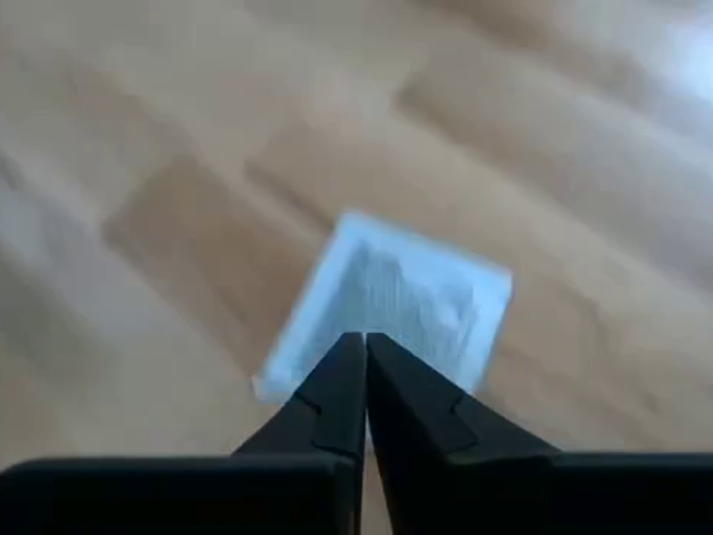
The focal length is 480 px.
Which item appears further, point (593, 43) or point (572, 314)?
point (593, 43)

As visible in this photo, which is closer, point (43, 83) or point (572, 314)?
point (572, 314)

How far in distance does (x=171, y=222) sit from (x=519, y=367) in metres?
0.114

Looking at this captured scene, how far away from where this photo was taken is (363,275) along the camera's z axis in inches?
5.61

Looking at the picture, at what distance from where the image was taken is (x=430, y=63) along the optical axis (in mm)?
172

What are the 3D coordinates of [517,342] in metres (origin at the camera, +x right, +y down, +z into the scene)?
(0.045, 0.021, 0.139)

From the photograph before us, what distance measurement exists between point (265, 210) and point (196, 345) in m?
0.047

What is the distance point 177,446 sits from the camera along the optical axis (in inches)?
5.04

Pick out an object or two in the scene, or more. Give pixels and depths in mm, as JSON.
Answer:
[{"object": "square white packet", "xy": [412, 303], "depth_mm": 139}]

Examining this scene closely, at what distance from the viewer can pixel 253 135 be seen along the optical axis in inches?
6.44

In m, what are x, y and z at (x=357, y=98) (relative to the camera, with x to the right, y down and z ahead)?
(0.000, -0.059, 0.168)

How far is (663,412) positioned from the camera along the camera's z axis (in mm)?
132

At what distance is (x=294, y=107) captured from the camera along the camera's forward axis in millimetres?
167

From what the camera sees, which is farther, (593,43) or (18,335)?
(593,43)

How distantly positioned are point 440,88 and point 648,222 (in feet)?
0.256

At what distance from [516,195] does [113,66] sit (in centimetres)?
15.2

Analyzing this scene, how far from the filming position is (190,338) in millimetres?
140

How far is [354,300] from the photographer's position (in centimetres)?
14.0
